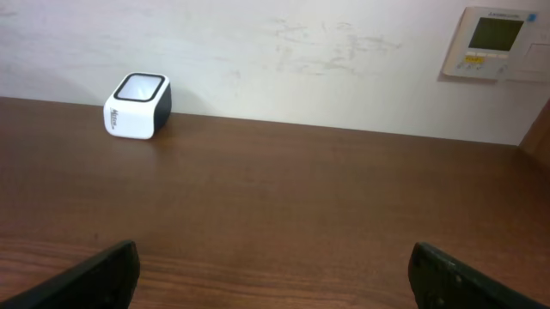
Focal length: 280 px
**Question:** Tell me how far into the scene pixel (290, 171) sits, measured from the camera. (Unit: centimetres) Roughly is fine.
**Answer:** About 46 centimetres.

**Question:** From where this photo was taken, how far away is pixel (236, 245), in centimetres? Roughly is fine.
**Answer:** About 31 centimetres.

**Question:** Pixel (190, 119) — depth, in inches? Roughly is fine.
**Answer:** About 24 inches.

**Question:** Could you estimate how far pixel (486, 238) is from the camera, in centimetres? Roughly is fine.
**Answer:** About 36 centimetres.

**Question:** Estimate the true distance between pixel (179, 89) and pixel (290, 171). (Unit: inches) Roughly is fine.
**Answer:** About 13 inches.

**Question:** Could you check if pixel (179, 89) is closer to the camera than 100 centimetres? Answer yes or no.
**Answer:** Yes.

